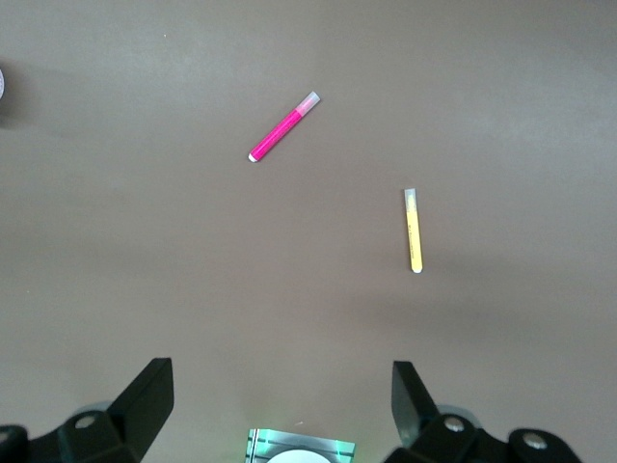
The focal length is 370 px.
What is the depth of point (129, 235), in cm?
59.1
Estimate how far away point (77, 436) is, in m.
0.099
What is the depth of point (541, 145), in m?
0.547
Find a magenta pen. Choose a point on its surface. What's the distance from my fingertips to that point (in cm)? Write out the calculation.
Where the fingertips would meet: pixel (286, 368), depth ≈ 16.4 cm
Magenta pen: pixel (311, 100), depth ≈ 53.5 cm
Ahead = object depth - fingertip depth = 53.5 - 16.4 = 37.1 cm
Right of the fingertips ≈ 1.2 cm
Down from the fingertips ≈ -25.0 cm
Distance = √(ahead² + right² + down²) = √(37.1² + 1.2² + (-25.0)²) = 44.8 cm
